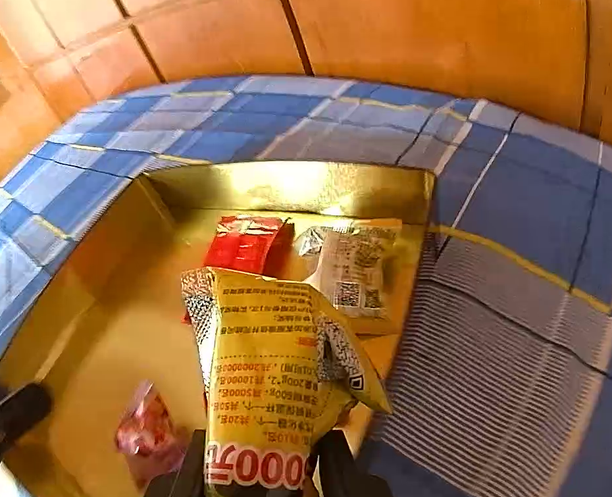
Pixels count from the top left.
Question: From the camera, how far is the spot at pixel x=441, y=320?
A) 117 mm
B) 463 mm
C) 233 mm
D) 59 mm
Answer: C)

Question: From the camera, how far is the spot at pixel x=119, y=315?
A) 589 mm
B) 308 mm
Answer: B)

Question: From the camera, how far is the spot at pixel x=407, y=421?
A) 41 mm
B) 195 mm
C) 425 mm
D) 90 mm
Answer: B)

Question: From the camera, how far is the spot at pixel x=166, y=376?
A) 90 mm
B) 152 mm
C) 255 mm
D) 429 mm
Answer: C)

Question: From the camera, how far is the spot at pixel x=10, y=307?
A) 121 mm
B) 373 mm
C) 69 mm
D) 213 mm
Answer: B)

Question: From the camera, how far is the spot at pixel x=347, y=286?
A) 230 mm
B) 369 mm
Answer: A)

